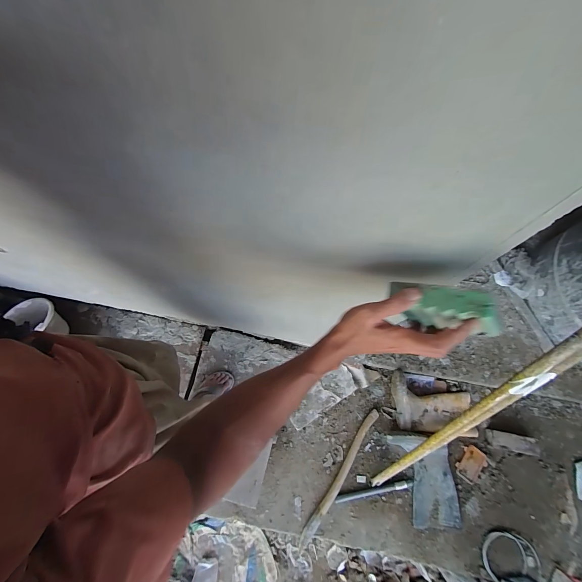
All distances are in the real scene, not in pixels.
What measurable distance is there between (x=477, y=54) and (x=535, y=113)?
0.060 m

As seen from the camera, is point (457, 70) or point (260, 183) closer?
point (457, 70)

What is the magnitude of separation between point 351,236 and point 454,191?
0.128 m

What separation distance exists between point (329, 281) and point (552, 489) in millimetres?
1504

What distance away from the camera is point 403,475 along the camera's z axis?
1.199 metres

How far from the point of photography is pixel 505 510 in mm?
1169

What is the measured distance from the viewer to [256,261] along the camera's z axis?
1.650 feet

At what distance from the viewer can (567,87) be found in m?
0.172

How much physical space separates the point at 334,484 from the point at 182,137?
133.8cm

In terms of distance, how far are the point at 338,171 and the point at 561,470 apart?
171.5cm

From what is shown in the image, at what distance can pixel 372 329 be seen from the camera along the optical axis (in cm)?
34.6

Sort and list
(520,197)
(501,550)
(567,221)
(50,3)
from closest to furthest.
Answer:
(50,3), (520,197), (501,550), (567,221)

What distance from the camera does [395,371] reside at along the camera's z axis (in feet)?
4.248

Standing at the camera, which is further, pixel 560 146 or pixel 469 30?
pixel 560 146

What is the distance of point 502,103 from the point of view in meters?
0.188

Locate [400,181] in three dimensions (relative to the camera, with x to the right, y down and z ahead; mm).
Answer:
(102, -102, 262)

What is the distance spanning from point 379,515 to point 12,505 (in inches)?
53.11

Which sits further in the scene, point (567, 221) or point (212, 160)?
point (567, 221)

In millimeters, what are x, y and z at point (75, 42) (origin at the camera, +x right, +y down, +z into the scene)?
(-154, -178, 202)

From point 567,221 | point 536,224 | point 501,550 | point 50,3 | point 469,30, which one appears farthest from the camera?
point 567,221

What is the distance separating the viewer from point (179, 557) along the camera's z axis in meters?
1.235

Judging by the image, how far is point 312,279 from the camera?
519mm

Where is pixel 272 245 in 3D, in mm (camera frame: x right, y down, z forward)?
(-29, -70, 435)
